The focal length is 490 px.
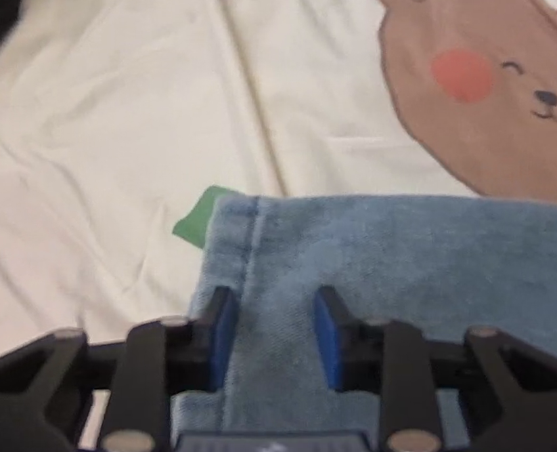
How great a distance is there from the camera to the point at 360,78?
26.1cm

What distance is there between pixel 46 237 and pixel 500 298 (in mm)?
216

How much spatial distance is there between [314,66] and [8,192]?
0.607 ft

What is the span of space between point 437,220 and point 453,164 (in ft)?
0.281

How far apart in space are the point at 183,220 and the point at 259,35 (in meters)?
0.116

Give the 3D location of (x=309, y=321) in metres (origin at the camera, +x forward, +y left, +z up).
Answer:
(0.152, -0.009, -0.030)

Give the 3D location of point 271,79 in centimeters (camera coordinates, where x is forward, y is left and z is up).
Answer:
(26.2, 0.4, 8.0)

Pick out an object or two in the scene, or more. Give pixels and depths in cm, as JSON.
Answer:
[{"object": "cream bear-print sheet", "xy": [144, 65], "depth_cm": 26.6}]

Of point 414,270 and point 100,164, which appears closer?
point 414,270

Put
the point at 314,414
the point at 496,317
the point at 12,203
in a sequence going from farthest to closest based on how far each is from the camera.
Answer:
the point at 12,203 > the point at 496,317 > the point at 314,414

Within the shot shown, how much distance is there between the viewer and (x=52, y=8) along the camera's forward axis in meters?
0.268

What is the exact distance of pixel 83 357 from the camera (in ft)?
0.290

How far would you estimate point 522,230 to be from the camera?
18.0 cm

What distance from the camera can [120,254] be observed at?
0.779 feet

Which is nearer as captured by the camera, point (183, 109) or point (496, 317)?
point (496, 317)

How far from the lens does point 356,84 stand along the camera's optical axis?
260mm

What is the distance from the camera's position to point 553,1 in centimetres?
27.2

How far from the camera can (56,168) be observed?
250 millimetres
